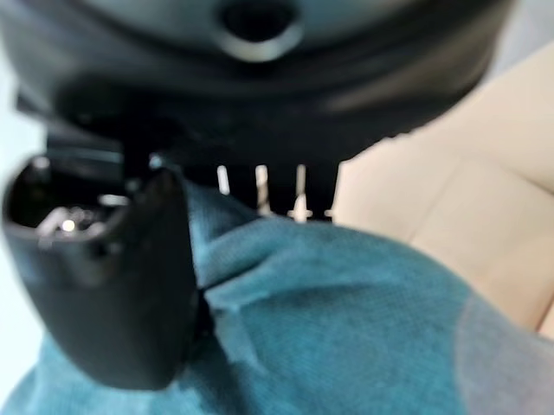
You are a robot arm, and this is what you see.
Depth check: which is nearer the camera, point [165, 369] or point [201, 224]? point [165, 369]
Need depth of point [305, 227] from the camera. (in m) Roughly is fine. around 0.09 meters
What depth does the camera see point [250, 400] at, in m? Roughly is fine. around 0.08 meters
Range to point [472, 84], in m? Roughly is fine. around 0.06 meters
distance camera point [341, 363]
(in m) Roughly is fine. around 0.08 meters
